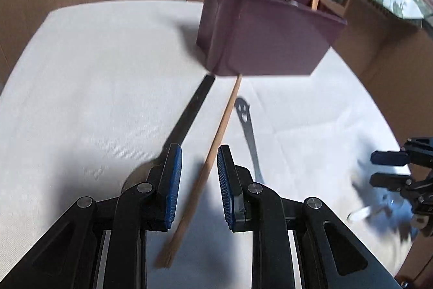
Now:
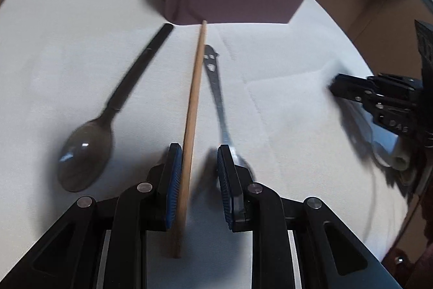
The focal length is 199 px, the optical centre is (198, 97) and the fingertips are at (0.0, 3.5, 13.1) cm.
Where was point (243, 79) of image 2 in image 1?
[273, 129]
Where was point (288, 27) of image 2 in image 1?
[311, 80]
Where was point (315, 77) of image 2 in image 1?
[333, 127]
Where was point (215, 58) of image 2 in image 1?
[248, 109]
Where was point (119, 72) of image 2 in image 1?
[168, 117]
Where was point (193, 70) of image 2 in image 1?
[223, 114]
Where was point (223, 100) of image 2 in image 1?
[255, 147]
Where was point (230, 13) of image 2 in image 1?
[262, 67]
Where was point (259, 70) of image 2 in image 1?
[286, 122]
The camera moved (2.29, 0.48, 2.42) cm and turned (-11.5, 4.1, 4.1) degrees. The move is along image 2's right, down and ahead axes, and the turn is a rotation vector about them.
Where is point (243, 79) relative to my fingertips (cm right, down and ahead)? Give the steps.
Same point in image 1: (273, 129)
Lens distortion: too large to triangulate
Estimated depth ~ 17.1 cm
Right of the camera = (x - centre x) * depth / focal length = (243 - 198) * 17.1 / 199 = 3.9 cm
Down from the camera = (y - centre y) * depth / focal length = (79 - 97) * 17.1 / 199 = -1.5 cm
Offset = (right, down, depth) - fingertips = (3.9, -1.5, 17.1) - (0.0, 3.5, 13.1) = (3.9, -5.0, 4.0) cm
Would the fingertips close on that exact spot? no
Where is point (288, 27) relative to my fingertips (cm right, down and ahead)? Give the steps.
Same point in image 1: (311, 80)
Lens distortion: too large to triangulate
Estimated depth ~ 23.9 cm
Right of the camera ~ 12.2 cm
Down from the camera ~ -9.5 cm
Offset = (right, down, depth) - fingertips = (12.2, -9.5, 23.9) - (0.0, 3.5, 13.1) = (12.2, -13.0, 10.8) cm
Would the fingertips close on that exact spot? no
